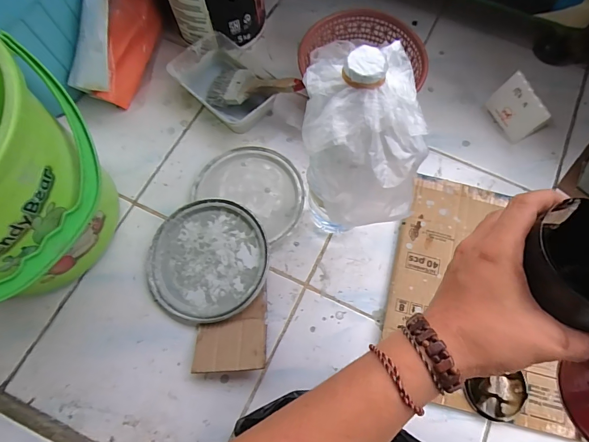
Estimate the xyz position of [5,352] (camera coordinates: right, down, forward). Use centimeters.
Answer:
(-40.1, 18.4, 53.2)

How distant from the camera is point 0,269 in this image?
0.421m

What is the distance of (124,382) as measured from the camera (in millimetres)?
511

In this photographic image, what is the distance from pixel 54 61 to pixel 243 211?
1.384ft

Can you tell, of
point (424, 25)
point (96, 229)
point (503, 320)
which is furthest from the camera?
point (424, 25)

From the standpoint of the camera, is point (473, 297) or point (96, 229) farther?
point (96, 229)

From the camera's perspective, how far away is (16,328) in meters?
0.532

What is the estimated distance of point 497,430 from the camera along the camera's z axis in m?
0.453

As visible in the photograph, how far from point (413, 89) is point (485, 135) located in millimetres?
399

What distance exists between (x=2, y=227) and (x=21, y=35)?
1.207 ft

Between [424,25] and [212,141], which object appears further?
[424,25]

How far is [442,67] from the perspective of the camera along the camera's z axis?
66.6cm

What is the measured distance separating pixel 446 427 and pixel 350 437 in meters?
0.359

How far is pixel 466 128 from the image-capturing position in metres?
0.617

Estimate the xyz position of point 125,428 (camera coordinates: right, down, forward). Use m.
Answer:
(-0.220, 0.272, 0.485)

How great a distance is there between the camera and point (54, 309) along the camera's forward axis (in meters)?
0.540

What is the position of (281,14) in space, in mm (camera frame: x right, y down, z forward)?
(-24, -427, 741)

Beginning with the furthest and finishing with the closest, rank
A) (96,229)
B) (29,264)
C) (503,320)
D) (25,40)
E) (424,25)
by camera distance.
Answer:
(424,25) → (25,40) → (96,229) → (29,264) → (503,320)

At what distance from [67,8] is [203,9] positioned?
219 mm

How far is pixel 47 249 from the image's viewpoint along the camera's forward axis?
0.433 m

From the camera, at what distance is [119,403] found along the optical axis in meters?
0.499

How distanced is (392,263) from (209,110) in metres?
0.401
